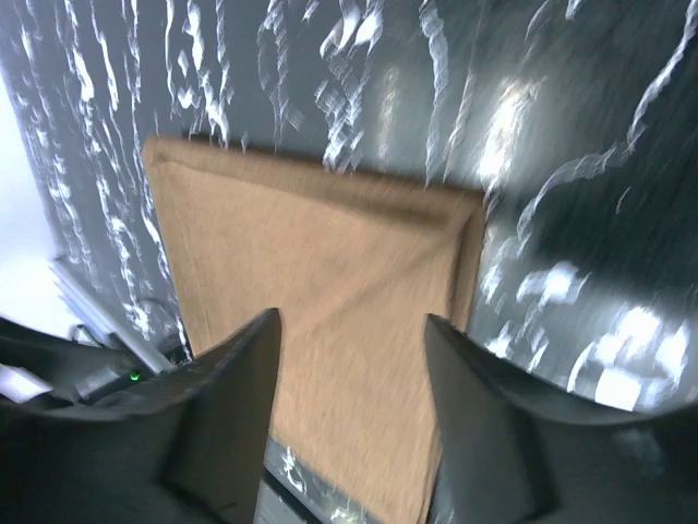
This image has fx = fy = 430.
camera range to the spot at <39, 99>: 455 millimeters
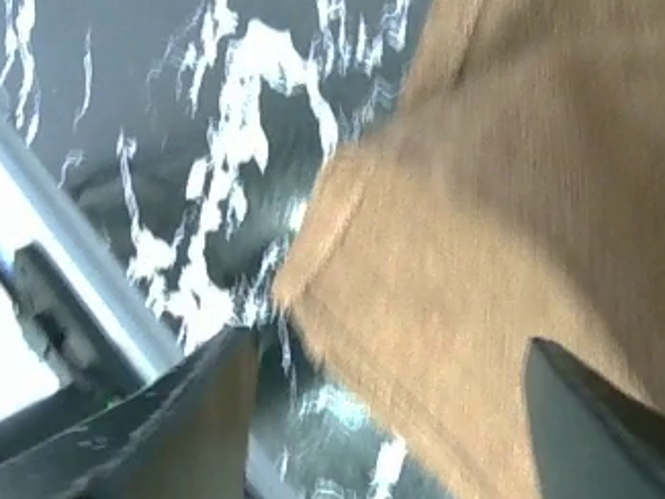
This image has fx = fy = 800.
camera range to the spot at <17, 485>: 81 millimeters
